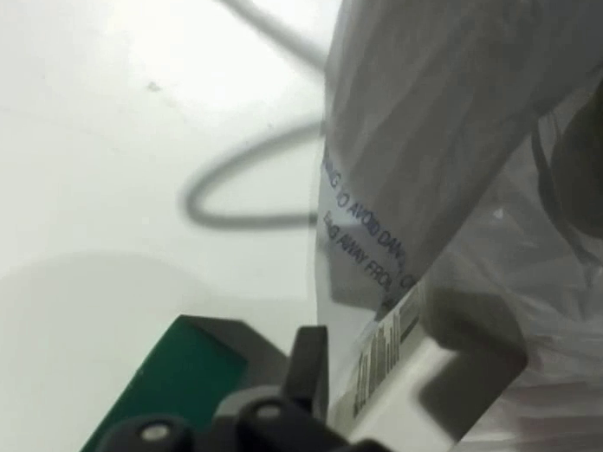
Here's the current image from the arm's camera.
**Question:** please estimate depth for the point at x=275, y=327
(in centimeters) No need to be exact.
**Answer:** It's about 26 centimeters away.

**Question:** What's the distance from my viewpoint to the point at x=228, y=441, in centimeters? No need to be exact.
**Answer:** Its depth is about 11 centimeters.

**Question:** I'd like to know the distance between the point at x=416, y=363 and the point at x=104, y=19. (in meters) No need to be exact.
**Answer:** That's roughly 0.15 meters.

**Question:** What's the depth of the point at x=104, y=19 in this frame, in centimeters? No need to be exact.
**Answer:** The point at x=104, y=19 sits about 22 centimeters away.

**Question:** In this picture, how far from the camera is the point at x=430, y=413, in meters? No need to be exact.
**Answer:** That's 0.19 meters.

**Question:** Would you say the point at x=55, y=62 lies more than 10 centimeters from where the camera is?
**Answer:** Yes.

